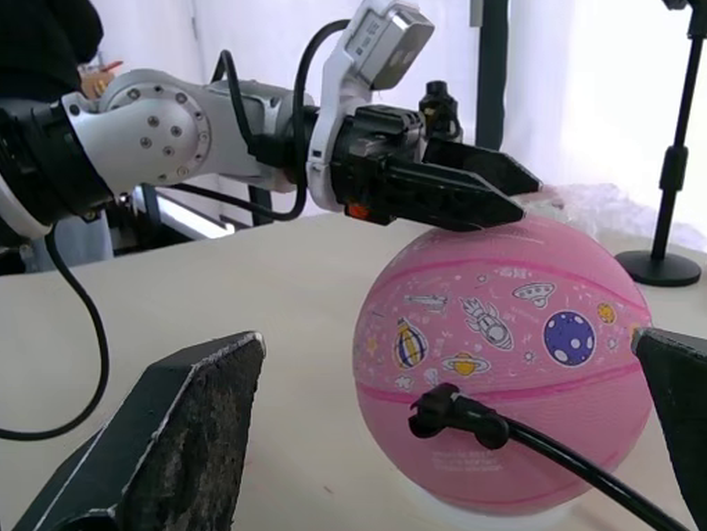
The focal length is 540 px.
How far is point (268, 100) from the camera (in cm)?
31.0
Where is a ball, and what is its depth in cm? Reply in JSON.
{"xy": [521, 314], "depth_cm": 25.6}
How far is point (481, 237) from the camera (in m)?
0.277
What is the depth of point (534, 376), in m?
0.250
